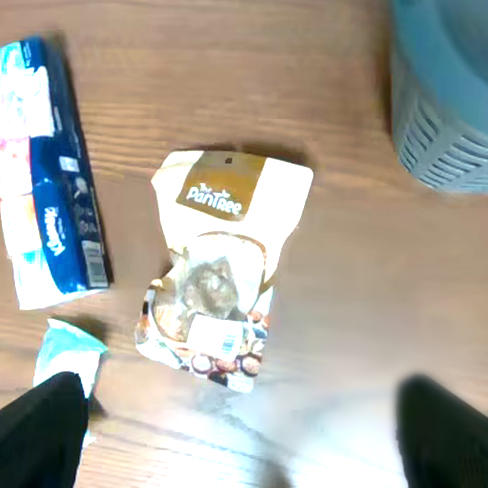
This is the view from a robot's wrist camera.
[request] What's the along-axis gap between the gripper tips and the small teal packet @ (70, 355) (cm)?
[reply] 26.1
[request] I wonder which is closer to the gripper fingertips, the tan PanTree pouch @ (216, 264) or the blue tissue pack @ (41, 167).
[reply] tan PanTree pouch
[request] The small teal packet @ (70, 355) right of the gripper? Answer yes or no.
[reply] no
